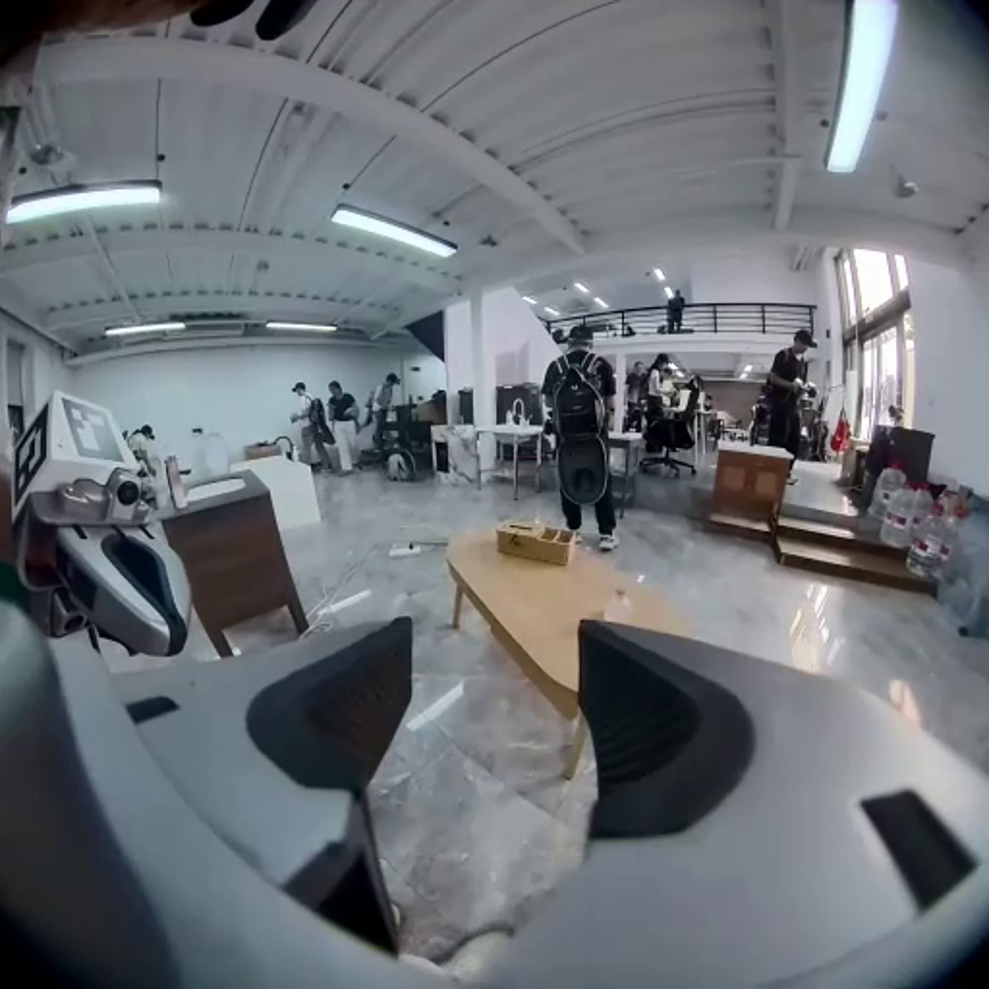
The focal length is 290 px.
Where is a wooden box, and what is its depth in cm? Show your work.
Position in the image: (537, 541)
Edge pixels: (496, 535), (570, 549)
Span in pixels = √((570 − 496)² + (549 − 535)²) = 75 px
Real span ≈ 30.0 cm
Distance from the camera = focal length × real span / span in pixels = 290 × 30.0 / 75 = 116.0 cm
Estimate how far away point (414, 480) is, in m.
4.343
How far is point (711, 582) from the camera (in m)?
1.569
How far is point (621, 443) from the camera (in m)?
2.527
